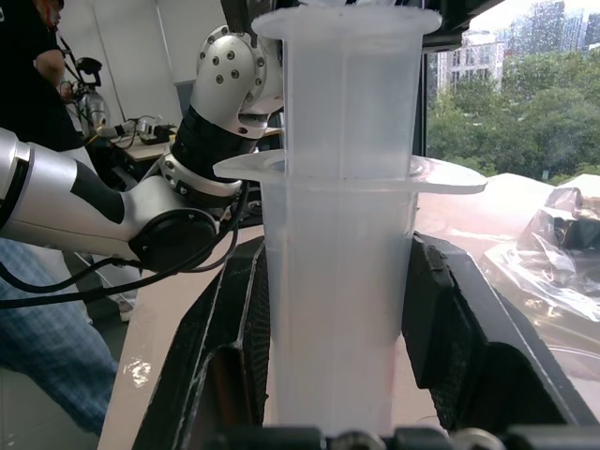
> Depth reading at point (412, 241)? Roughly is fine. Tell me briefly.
Roughly 8 centimeters.
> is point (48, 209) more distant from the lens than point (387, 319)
yes
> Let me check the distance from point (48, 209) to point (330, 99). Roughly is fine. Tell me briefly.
About 24 centimeters apart.
